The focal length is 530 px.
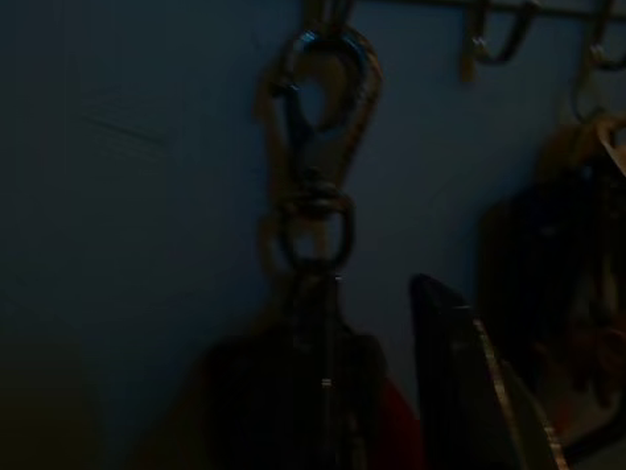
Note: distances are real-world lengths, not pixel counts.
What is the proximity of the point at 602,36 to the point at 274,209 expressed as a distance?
0.365ft

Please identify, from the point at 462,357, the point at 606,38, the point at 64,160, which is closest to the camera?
the point at 462,357

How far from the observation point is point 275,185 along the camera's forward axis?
126 mm

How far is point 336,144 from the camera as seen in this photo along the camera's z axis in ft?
0.39

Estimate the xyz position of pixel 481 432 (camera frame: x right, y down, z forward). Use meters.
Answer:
(0.022, 0.026, 0.069)

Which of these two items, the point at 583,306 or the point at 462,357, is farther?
the point at 583,306

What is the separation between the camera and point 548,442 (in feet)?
0.23

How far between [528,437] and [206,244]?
81 millimetres

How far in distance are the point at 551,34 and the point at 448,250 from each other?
0.07 m

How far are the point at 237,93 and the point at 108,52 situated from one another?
2.7 centimetres

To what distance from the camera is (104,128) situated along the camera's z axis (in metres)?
0.11

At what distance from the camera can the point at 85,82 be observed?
0.354 ft

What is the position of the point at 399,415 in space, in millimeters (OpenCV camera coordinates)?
(19, 40, 116)

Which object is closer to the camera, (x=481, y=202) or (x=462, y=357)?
(x=462, y=357)

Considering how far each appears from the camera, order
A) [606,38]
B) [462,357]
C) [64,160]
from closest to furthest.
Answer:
[462,357]
[64,160]
[606,38]

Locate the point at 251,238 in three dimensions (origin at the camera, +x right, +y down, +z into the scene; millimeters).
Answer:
(-15, 1, 127)

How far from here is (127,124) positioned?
0.11 m

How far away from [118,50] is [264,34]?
0.03m

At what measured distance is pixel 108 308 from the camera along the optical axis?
120 mm

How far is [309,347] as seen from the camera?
86mm

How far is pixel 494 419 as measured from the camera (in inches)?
2.75
